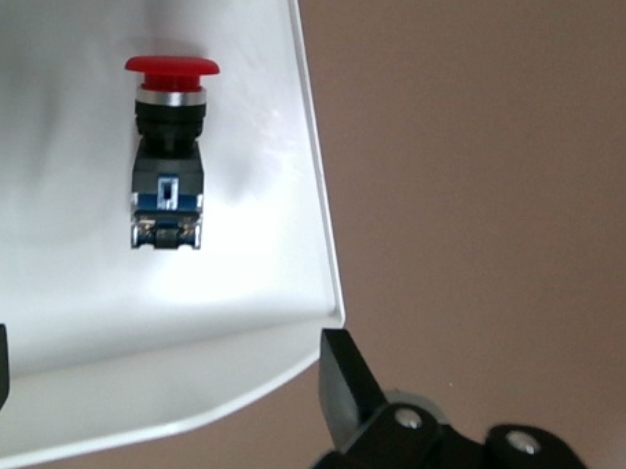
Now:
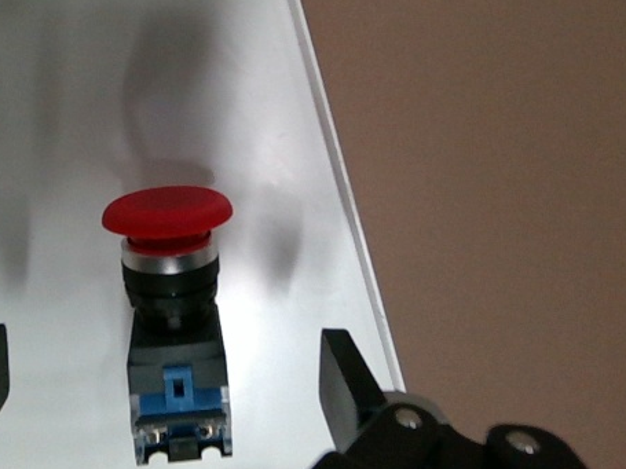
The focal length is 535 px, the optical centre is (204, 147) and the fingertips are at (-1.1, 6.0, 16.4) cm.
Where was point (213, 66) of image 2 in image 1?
out of view
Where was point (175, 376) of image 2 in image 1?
[166, 182]
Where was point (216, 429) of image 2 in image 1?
[191, 228]
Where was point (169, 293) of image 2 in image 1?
[168, 120]
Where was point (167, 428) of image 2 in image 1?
[155, 221]
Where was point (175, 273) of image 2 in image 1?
[174, 105]
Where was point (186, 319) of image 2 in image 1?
[178, 143]
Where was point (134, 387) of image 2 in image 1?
[135, 187]
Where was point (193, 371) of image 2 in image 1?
[179, 180]
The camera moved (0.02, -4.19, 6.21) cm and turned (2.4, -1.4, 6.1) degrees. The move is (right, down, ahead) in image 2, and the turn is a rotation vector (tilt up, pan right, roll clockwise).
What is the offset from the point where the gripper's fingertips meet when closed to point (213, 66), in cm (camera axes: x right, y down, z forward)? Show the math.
Match in image 1: out of view, so can't triangulate
Estimated depth ≈ 18.1 cm
Right of the camera = (x − centre x) × depth ÷ focal length = (213 − 204) × 18.1 ÷ 535 = 0.3 cm
Down from the camera = (y − centre y) × depth ÷ focal length = (66 − 147) × 18.1 ÷ 535 = -2.7 cm
From the fingertips = (right, down, depth) − fingertips = (0.3, -2.7, 18.1) − (-1.1, 6.0, 16.4) = (1.4, -8.7, 1.7) cm
Would the fingertips close on that exact spot? no
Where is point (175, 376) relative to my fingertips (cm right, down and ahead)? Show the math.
Match in image 1: (166, 182)
Lens distortion: small
Corrected for the turn = (166, 182) rotated by (-2.4, 1.4, -6.1) degrees = (184, 208)
Parallax in y = 208 − 376 = -168 px
Pixels from centre = 208 − 147 = 61 px
Depth = (focal length × move down − pixels from centre × move ahead) ÷ parallax = (535 × (-4.19) − 61 × 6.21) ÷ (-168) = (-2241.65 − 378.81) ÷ (-168) = -2620.46 ÷ (-168) = 15.6 cm
Right of the camera = (x − centre x) × depth ÷ focal length = (175 − 204) × 15.6 ÷ 535 = -0.8 cm
Down from the camera = (y − centre y) × depth ÷ focal length = (376 − 147) × 15.6 ÷ 535 = 6.7 cm
From the fingertips = (right, down, depth) − fingertips = (-0.8, 6.7, 15.6) − (-1.1, 6.0, 16.4) = (0.3, 0.7, -0.8) cm
Would the fingertips close on that exact spot? yes
